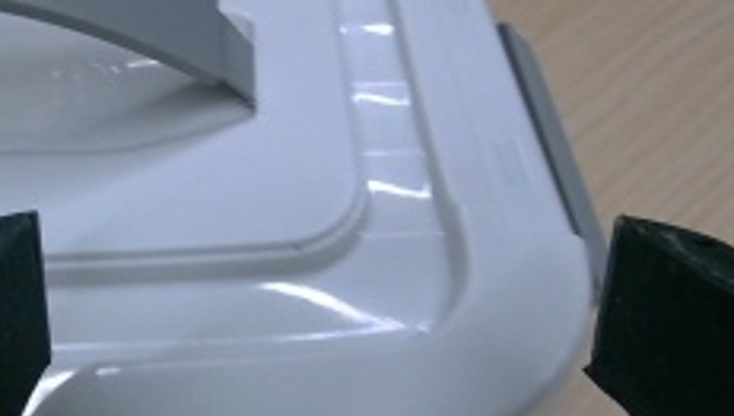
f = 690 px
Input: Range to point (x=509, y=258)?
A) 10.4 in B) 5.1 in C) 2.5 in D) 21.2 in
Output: B) 5.1 in
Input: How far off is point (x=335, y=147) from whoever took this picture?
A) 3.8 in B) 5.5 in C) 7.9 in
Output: B) 5.5 in
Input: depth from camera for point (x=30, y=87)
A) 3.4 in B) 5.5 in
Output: B) 5.5 in
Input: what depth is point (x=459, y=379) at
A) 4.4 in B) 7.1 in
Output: A) 4.4 in
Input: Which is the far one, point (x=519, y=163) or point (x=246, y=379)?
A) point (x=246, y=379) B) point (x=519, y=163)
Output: B) point (x=519, y=163)
